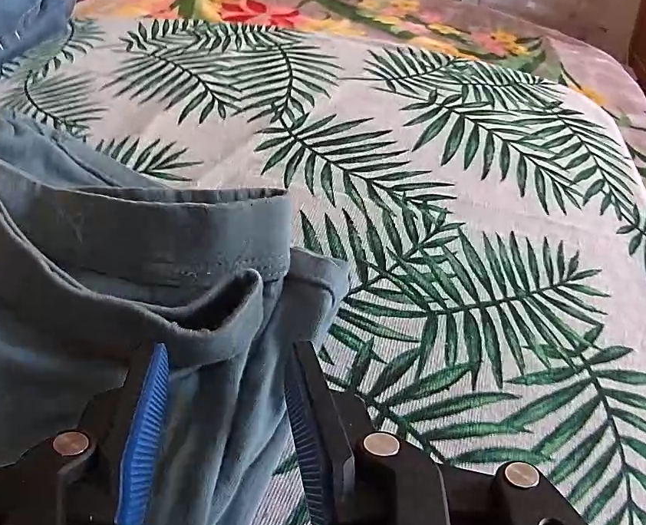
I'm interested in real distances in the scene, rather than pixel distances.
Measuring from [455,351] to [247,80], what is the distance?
214 mm

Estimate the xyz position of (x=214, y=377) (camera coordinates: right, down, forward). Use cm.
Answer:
(-3.2, 3.5, 13.8)

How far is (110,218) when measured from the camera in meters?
0.150

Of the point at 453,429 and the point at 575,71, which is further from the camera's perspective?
the point at 575,71

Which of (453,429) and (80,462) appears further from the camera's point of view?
(453,429)

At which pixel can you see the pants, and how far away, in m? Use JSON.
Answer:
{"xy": [45, 296], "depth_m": 0.134}

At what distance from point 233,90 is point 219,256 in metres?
0.166

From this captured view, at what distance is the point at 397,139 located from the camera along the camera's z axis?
25.1 cm

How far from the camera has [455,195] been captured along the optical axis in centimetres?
22.5

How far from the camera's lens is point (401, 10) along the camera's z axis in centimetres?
109.3

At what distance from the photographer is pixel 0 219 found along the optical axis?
0.139m

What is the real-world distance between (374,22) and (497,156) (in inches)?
36.24

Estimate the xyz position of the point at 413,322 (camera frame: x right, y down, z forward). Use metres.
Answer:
(0.034, 0.022, 0.174)

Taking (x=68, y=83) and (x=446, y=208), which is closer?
(x=446, y=208)

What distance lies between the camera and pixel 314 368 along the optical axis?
0.108m

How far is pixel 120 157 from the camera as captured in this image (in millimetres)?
224

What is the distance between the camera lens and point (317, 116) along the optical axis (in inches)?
10.29

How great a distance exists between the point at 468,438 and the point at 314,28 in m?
1.028
